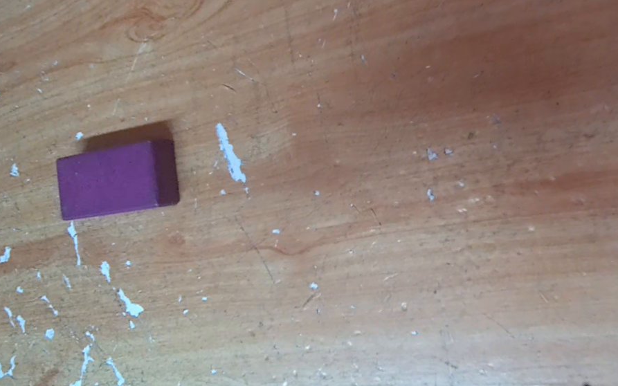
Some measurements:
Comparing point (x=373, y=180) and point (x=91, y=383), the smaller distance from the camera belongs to point (x=373, y=180).
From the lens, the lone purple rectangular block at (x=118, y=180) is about 22 centimetres away.
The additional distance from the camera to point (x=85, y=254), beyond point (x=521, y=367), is 9 centimetres.
